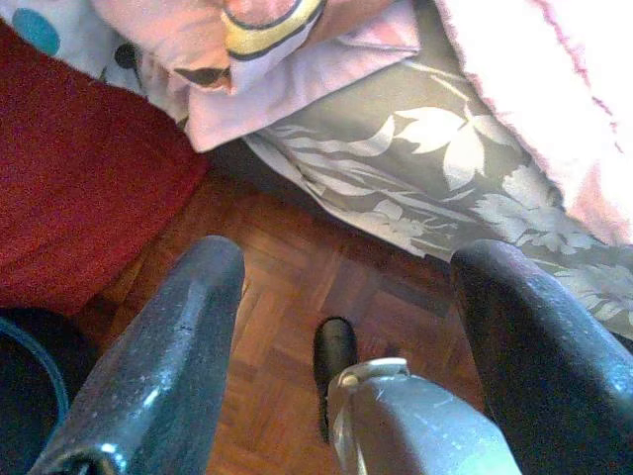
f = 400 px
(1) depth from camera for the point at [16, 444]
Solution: Roughly 40.7 cm.
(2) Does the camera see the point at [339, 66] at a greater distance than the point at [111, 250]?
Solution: No.
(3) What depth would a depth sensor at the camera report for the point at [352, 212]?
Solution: The point at [352, 212] sits about 45.2 cm away.
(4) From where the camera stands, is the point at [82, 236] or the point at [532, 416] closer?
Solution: The point at [532, 416] is nearer.
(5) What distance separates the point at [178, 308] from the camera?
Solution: 6.5 cm from the camera.
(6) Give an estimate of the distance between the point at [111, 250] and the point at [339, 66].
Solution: The distance is about 44.9 cm.
